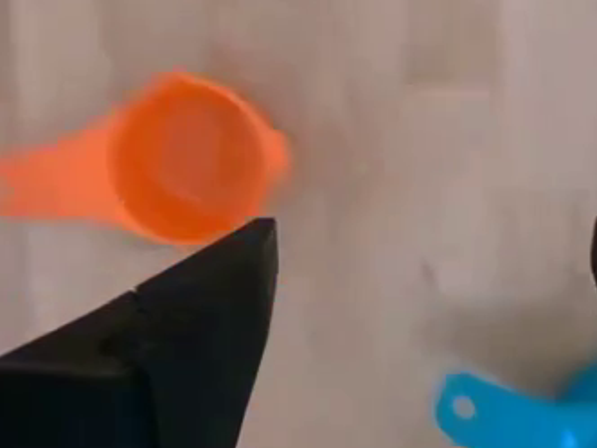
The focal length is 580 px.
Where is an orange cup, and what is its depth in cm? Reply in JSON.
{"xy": [168, 173], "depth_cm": 27.9}
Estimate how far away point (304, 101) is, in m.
0.281
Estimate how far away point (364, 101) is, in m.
0.281
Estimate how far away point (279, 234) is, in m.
0.286
